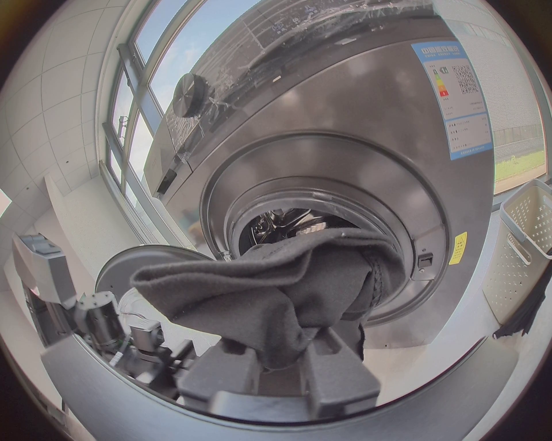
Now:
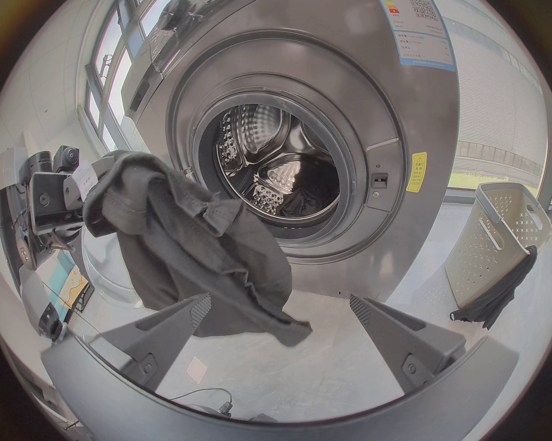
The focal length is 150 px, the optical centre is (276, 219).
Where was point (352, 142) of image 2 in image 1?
[400, 234]
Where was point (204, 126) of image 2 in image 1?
[245, 222]
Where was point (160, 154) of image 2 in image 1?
[194, 237]
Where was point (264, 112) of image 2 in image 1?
hidden
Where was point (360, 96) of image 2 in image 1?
[409, 194]
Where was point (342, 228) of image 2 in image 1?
[390, 299]
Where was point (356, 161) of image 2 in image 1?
[404, 249]
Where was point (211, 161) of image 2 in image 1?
[248, 244]
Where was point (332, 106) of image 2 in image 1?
[381, 206]
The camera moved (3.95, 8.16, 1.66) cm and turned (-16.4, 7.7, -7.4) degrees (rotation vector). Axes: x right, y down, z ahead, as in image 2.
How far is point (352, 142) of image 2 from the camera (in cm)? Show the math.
In image 1: (400, 234)
Lens distortion: too large to triangulate
Estimated depth ≈ 15.2 cm
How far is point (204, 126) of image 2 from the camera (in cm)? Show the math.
In image 1: (245, 222)
Lens distortion: too large to triangulate
Estimated depth ≈ 20.5 cm
